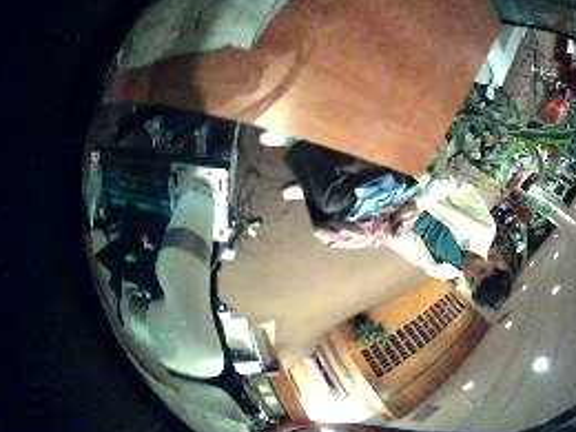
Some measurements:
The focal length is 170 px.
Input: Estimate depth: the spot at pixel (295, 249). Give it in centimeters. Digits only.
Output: 167.2
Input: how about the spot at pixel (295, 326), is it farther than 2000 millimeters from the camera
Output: Yep.
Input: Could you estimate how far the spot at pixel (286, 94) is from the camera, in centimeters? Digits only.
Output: 22.9
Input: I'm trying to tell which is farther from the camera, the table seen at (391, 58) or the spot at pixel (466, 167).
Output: spot at pixel (466, 167)
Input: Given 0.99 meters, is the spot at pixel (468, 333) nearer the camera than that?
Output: Nope.
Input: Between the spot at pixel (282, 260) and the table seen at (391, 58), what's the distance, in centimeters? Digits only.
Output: 173.8
